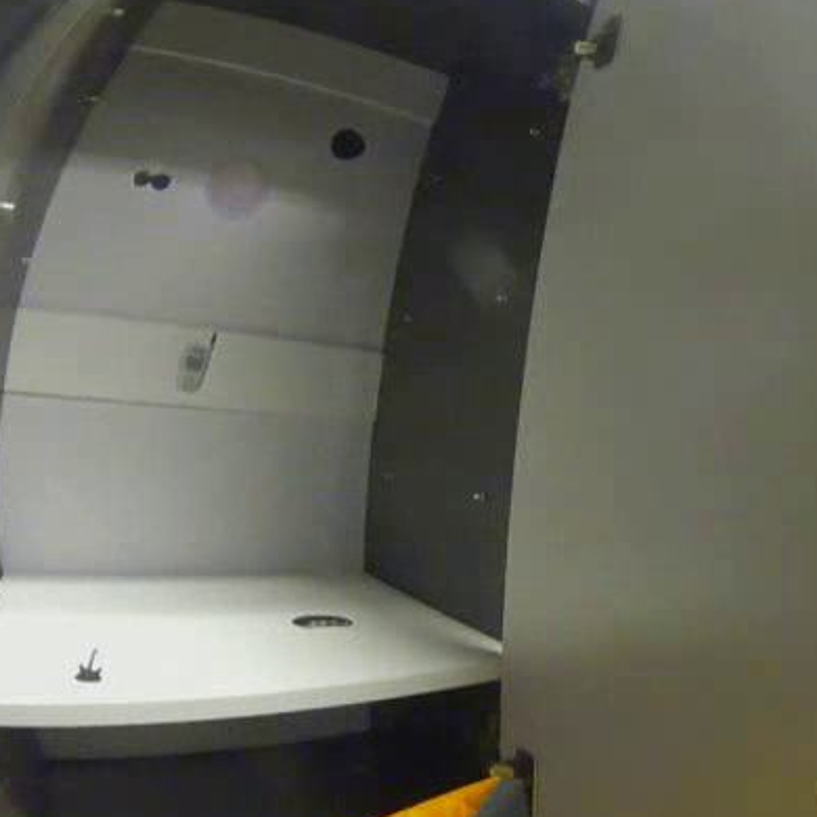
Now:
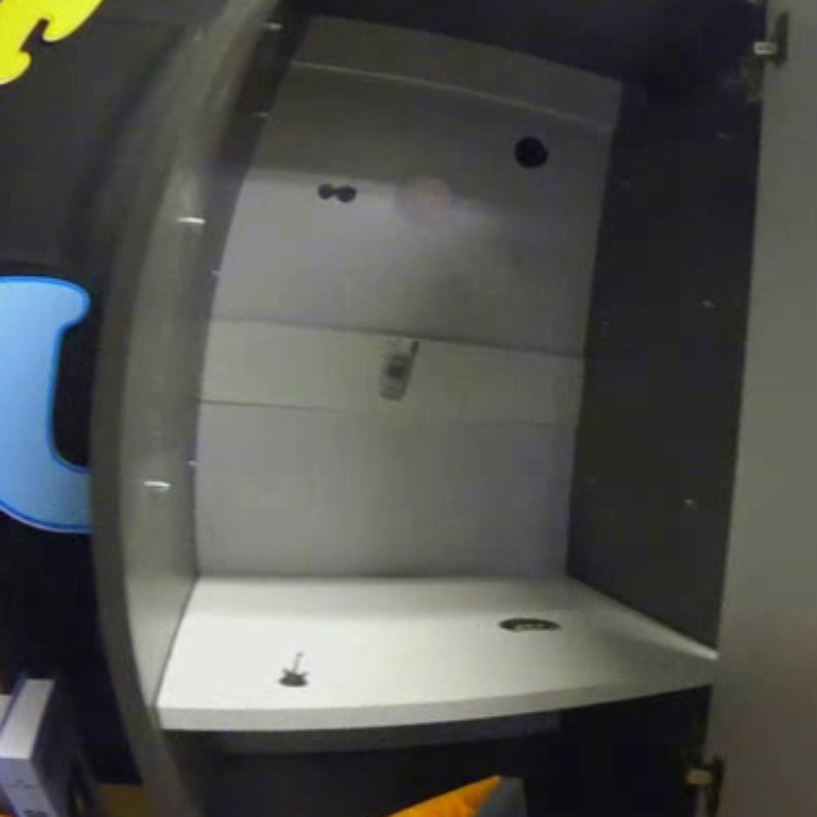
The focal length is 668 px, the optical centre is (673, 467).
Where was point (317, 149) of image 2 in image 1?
[137, 135]
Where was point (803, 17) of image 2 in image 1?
[633, 27]
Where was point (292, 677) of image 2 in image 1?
[87, 673]
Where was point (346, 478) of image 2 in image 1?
[146, 474]
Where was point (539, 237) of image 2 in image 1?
[347, 230]
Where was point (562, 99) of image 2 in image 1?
[387, 91]
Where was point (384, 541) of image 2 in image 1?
[178, 537]
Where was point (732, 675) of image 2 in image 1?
[520, 669]
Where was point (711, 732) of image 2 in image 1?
[506, 726]
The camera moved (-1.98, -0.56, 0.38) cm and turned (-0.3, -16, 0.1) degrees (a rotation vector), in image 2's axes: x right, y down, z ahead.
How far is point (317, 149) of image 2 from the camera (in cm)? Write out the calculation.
Match in image 1: (137, 135)
Lens distortion: too large to triangulate
Depth by eye ~ 47.9 cm
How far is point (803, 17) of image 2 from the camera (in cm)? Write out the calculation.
Match in image 1: (633, 27)
Lens distortion: too large to triangulate
Depth by eye ~ 38.1 cm
